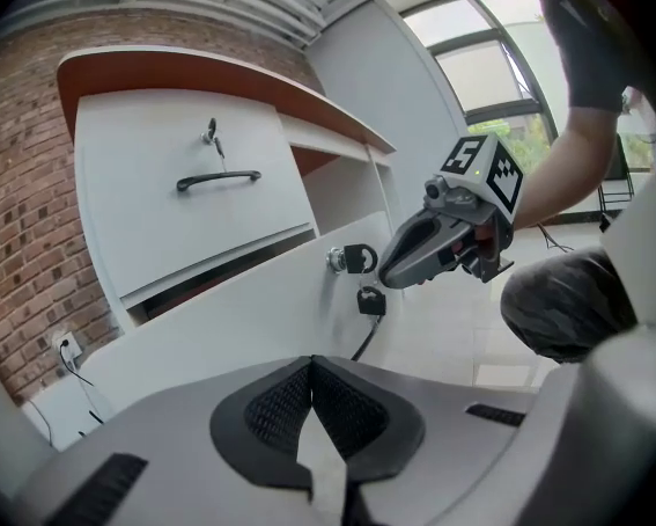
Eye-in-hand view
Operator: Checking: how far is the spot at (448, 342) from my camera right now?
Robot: 47.5 cm.
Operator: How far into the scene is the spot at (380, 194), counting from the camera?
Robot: 72.3 cm.
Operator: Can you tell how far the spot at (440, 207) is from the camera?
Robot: 20.1 cm.
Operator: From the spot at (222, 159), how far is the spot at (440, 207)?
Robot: 29.0 cm.
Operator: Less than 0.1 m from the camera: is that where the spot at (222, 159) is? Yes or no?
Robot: No.
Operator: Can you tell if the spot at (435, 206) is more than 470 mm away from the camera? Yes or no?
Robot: No.
